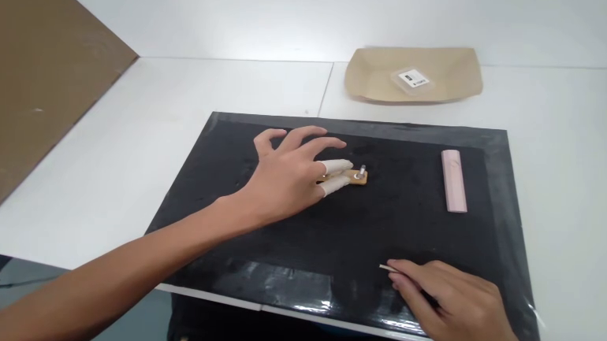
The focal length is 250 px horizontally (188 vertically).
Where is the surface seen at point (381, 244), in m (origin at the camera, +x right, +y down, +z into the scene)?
(0.091, 0.114, 0.294)

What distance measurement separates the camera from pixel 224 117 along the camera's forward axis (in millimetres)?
410

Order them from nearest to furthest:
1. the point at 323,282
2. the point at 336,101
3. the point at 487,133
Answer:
the point at 323,282
the point at 487,133
the point at 336,101

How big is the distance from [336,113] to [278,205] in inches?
9.16

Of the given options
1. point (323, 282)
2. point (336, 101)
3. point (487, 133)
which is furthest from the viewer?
point (336, 101)

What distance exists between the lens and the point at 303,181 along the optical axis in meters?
0.235

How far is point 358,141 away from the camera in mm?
356

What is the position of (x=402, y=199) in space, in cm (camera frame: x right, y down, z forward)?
(12.3, 4.7, 30.6)

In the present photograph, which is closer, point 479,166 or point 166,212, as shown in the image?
point 479,166

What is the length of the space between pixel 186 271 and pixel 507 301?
1.154ft

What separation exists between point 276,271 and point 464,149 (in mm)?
315

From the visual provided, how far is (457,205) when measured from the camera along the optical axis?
28.3 cm

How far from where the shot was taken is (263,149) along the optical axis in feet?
0.851

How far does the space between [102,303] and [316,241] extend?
0.197 m

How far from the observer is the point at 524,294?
9.85 inches

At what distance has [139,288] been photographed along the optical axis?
0.739ft

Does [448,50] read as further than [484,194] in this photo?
Yes

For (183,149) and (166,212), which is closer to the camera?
(166,212)

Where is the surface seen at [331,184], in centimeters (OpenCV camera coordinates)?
(3.2, 2.1, 28.5)

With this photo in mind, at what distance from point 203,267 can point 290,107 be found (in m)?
0.317

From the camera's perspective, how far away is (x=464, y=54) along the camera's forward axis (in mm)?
349

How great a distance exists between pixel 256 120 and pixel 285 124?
48 mm

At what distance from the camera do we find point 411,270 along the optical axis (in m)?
0.241
